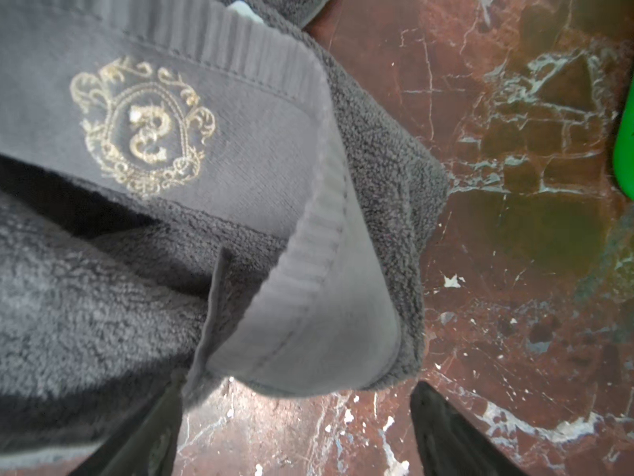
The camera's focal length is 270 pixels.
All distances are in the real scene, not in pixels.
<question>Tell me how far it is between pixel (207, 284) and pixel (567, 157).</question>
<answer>10.1 inches</answer>
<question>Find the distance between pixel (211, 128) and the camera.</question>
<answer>3.9 inches</answer>
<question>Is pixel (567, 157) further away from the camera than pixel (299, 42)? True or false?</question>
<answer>true</answer>
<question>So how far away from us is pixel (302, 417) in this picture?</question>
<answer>7.0 inches</answer>
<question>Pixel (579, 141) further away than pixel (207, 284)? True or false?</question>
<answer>true</answer>
